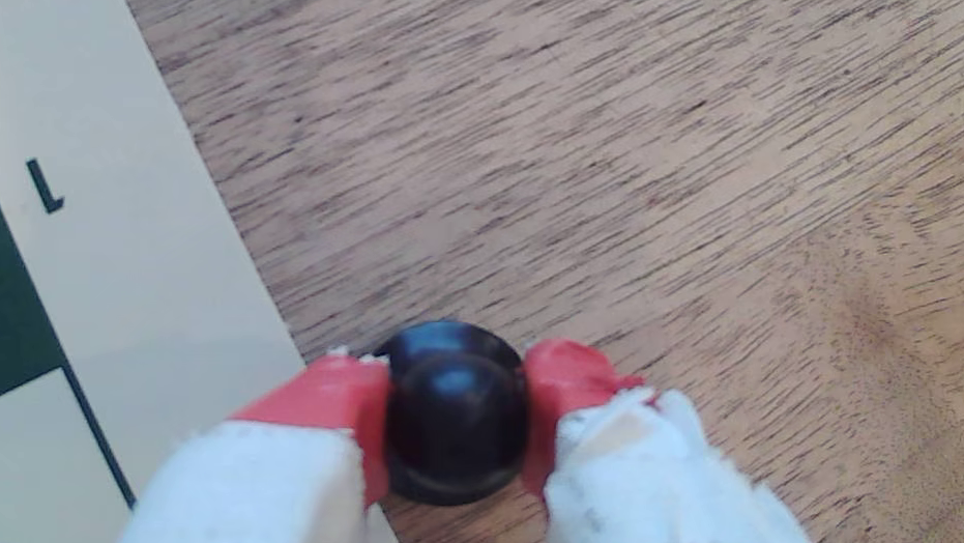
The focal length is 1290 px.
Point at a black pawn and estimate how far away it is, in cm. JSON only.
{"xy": [455, 434], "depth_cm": 11.1}
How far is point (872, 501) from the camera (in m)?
0.129
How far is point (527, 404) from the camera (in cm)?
11.4
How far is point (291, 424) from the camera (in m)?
0.102
